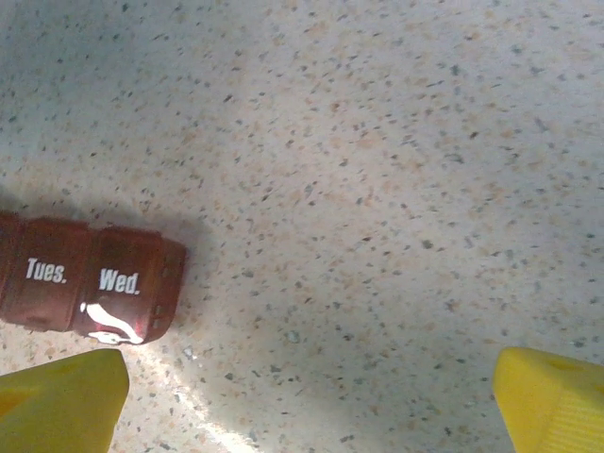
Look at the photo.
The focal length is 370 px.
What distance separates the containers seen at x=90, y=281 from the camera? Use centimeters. Maybe 13.0 centimeters.
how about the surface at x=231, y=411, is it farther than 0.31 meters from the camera No.
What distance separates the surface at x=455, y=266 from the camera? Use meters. 0.139 meters.
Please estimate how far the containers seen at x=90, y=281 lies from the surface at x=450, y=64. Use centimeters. Best guess: 16.5 centimeters.
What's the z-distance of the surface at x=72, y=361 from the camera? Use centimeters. It's about 8.2 centimeters away.
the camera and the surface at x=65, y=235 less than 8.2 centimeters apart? No.
